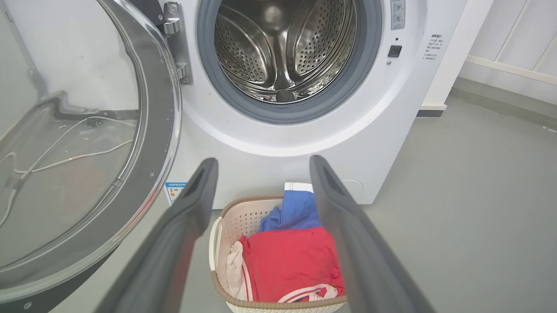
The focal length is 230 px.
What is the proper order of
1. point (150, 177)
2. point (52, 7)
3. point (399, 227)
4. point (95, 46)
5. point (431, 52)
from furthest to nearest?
1. point (399, 227)
2. point (431, 52)
3. point (150, 177)
4. point (95, 46)
5. point (52, 7)

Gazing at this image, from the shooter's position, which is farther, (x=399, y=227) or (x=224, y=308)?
(x=399, y=227)

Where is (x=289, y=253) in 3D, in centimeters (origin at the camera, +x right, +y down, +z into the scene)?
(2.1, 20.4, 49.6)

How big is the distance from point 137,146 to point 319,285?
428 mm

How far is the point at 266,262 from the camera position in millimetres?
509

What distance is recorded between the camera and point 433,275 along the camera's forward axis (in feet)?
1.961

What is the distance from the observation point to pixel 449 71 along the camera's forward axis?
113.1cm

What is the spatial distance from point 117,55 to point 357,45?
16.22 inches

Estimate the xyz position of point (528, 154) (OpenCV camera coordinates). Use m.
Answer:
(1.152, -0.006, 1.032)

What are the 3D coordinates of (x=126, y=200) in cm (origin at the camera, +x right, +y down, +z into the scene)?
(-21.2, 6.1, 31.9)

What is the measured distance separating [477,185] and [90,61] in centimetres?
116.4

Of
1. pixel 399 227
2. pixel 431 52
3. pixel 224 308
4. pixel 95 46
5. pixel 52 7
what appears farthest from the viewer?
pixel 399 227

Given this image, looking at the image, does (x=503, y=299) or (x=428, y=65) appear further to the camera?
(x=503, y=299)

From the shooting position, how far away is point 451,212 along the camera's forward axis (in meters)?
0.763

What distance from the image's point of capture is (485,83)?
1.643 meters

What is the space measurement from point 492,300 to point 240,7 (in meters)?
1.040

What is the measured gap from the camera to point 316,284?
0.478m

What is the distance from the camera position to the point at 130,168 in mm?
334

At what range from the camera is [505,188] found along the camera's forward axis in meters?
0.860

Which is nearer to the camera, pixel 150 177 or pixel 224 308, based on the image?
pixel 150 177

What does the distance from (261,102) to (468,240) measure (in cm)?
72.2

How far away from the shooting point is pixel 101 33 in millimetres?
243

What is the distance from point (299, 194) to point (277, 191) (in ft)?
0.307
